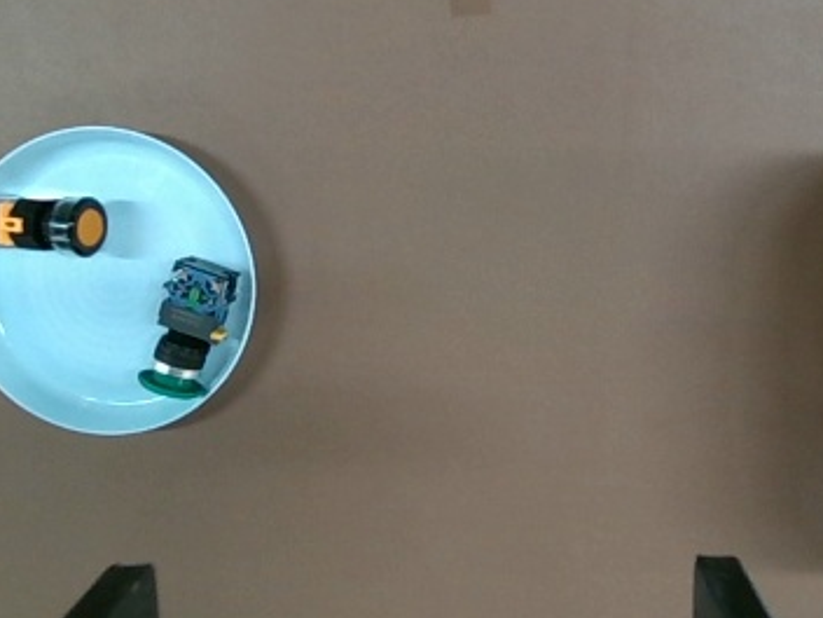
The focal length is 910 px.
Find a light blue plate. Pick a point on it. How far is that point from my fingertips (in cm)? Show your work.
Where the fingertips would meet: at (432, 577), depth ≈ 16.4 cm
Light blue plate: at (64, 331), depth ≈ 56.0 cm
Ahead = object depth − fingertip depth = 56.0 − 16.4 = 39.6 cm
Right of the fingertips ≈ -25.3 cm
Down from the fingertips ≈ -0.3 cm
Straight-line distance = √(ahead² + right² + down²) = √(39.6² + (-25.3)² + (-0.3)²) = 47.0 cm
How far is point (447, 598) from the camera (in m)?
0.568
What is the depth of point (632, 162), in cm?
53.3
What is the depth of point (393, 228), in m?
0.544
